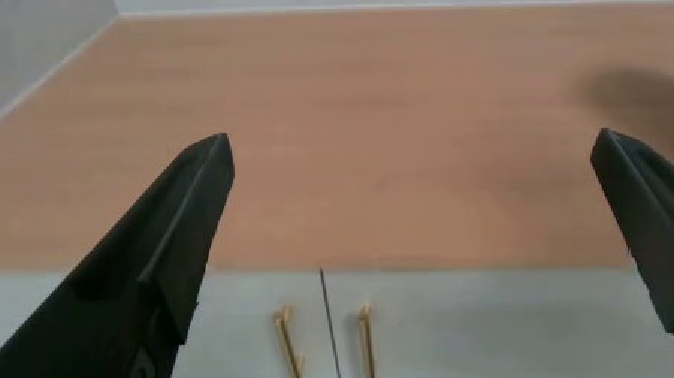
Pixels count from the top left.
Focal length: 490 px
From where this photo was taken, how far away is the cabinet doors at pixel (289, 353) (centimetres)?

49.9

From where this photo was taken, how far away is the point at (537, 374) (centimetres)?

54.9

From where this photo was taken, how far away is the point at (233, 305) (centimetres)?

46.7

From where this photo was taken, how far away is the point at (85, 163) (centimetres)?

55.0

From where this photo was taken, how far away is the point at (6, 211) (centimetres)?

49.8

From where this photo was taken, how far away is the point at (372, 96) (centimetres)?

62.2

